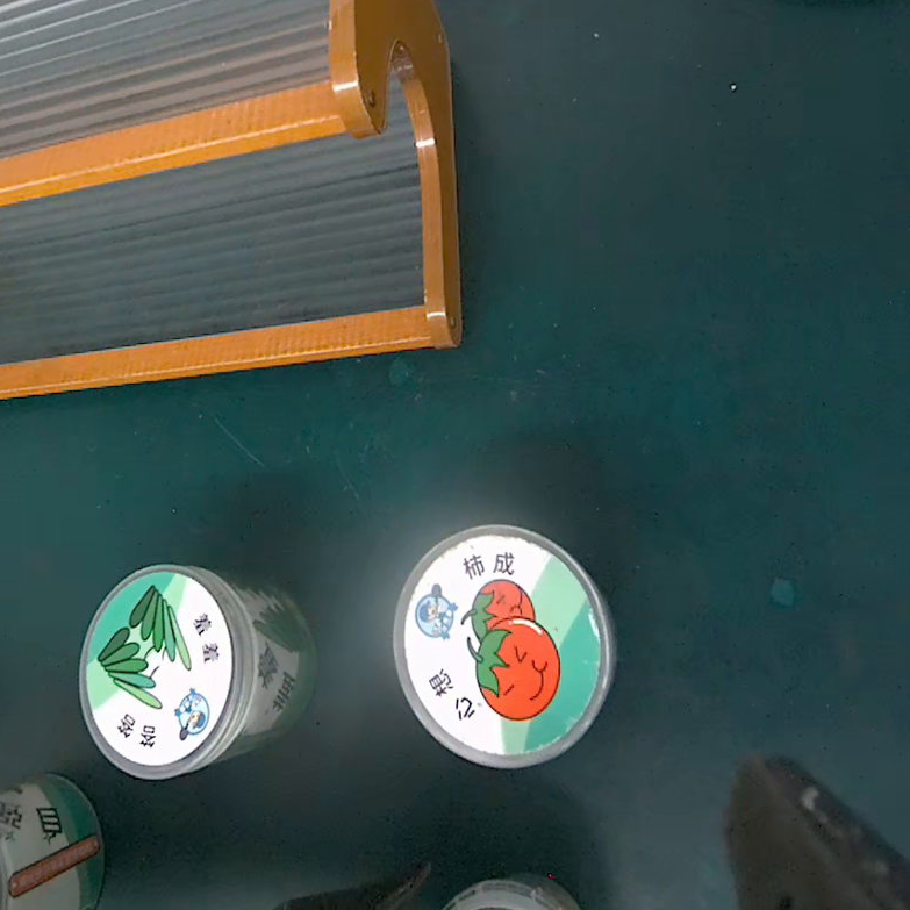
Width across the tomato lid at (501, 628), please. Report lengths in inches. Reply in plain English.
Close to 3.3in.
